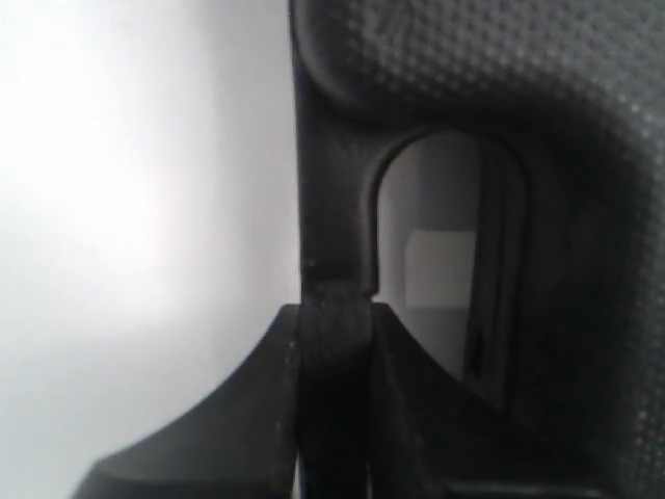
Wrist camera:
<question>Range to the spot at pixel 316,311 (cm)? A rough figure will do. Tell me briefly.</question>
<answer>Roughly 10 centimetres.</answer>
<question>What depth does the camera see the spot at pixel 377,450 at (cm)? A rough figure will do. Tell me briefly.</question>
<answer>I'd say 9 centimetres.</answer>
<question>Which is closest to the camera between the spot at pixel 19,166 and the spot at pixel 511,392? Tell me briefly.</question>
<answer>The spot at pixel 511,392 sits closer.</answer>
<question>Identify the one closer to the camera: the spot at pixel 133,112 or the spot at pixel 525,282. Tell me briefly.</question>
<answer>The closer one is the spot at pixel 525,282.</answer>
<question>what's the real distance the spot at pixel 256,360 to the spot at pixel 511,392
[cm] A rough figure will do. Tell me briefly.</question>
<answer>5 centimetres</answer>
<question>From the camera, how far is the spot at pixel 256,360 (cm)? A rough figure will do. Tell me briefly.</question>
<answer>It's 9 centimetres away.</answer>
